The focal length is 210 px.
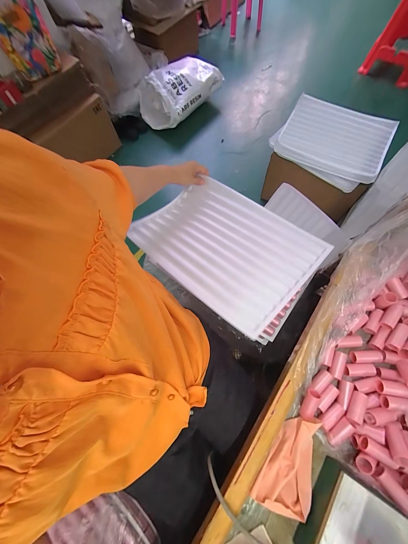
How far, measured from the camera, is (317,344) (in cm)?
37.2

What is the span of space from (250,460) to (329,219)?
0.75 m

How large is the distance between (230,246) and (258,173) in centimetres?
116.6

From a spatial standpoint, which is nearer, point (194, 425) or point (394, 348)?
point (394, 348)

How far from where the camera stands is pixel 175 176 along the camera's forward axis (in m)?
0.57

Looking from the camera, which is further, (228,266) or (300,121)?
(300,121)

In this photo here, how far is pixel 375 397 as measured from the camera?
1.165ft

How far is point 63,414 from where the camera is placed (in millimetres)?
189

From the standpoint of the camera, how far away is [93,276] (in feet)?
0.70

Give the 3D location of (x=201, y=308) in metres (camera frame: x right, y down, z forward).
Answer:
(-0.009, 0.115, 0.675)

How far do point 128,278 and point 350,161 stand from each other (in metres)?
1.13

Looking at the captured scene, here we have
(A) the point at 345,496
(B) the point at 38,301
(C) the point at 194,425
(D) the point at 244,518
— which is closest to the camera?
(B) the point at 38,301

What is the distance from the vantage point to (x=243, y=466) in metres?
0.33

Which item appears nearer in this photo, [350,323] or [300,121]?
[350,323]

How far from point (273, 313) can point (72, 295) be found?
34.1cm

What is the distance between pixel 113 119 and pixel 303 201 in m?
1.56

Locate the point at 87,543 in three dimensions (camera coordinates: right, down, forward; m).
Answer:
(-0.265, 0.617, 0.483)

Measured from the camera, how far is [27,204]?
173mm

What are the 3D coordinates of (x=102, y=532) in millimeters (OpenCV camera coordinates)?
(-235, 608, 494)

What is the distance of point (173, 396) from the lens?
340mm

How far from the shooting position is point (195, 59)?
1.55m

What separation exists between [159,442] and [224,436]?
146mm

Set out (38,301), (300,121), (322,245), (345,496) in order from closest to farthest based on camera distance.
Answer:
(38,301)
(345,496)
(322,245)
(300,121)
